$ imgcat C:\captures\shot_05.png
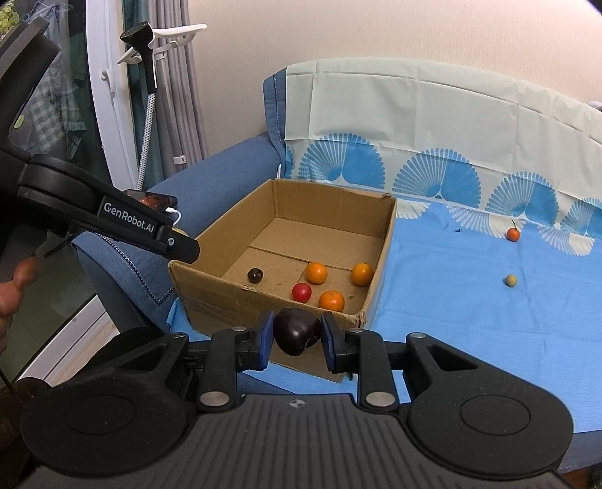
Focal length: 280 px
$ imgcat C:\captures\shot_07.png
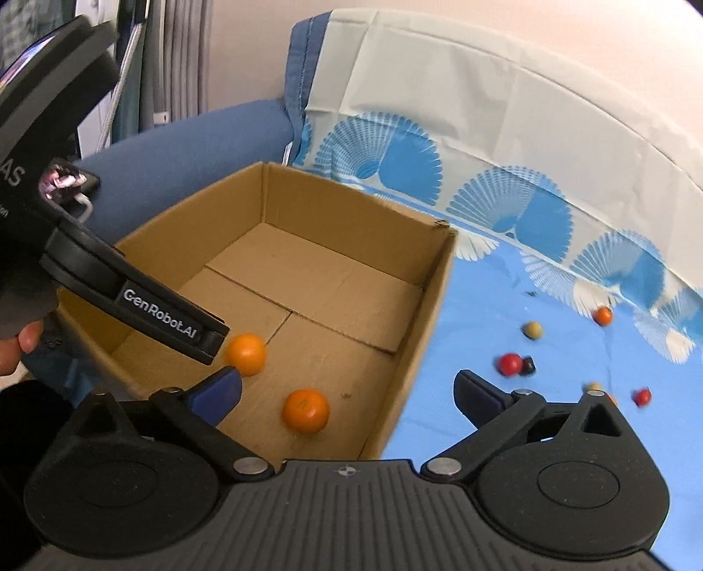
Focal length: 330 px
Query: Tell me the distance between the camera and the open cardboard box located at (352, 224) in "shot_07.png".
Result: Approximately 43 centimeters
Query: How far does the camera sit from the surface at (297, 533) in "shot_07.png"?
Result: Approximately 4 centimeters
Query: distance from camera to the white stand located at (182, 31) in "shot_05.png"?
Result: Approximately 60 centimeters
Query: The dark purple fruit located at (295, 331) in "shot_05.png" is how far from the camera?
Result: Approximately 12 centimeters
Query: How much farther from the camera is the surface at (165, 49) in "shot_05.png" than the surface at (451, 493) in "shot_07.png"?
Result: 62 centimeters
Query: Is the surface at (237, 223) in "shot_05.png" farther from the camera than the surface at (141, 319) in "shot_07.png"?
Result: Yes
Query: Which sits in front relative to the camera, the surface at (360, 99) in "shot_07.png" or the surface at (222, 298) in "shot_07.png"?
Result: The surface at (222, 298) in "shot_07.png"
